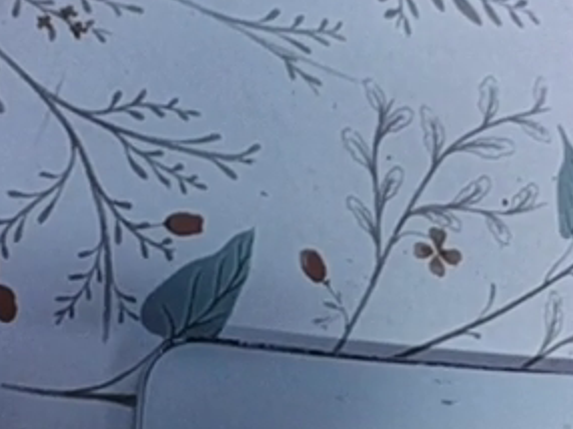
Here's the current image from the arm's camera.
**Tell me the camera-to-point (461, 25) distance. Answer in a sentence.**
The distance between the lens and point (461, 25) is 7.6 in.

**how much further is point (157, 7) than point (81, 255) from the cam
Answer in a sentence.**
Depth-wise, point (157, 7) exceeds point (81, 255) by 0.9 in.

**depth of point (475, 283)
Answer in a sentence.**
Measured from the camera, point (475, 283) is 6.6 in away.

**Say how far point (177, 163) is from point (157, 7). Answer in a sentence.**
The distance separating point (177, 163) and point (157, 7) is roughly 1.7 in.

